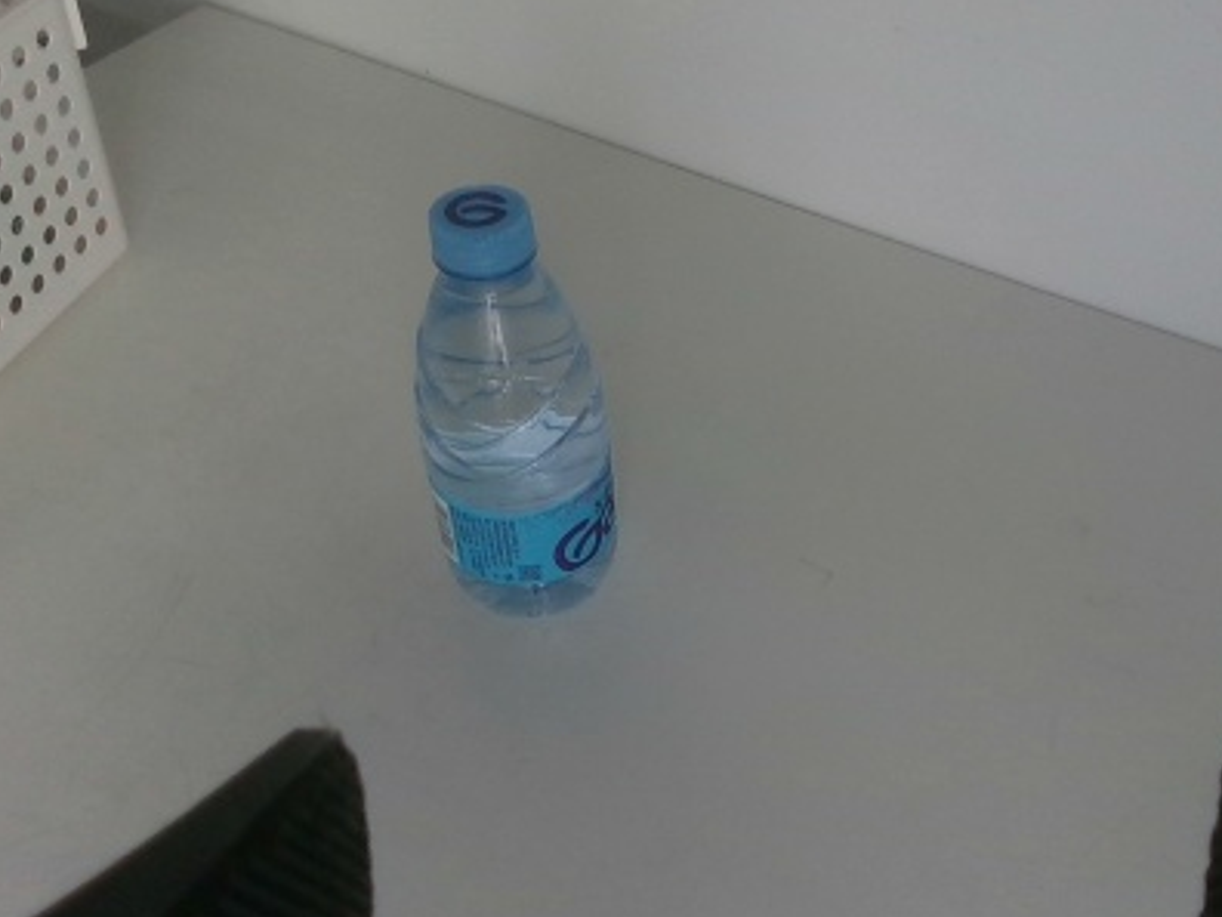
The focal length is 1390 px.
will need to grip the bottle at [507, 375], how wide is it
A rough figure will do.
6 cm
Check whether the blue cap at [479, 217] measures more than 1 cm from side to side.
yes
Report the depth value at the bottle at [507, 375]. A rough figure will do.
45 cm
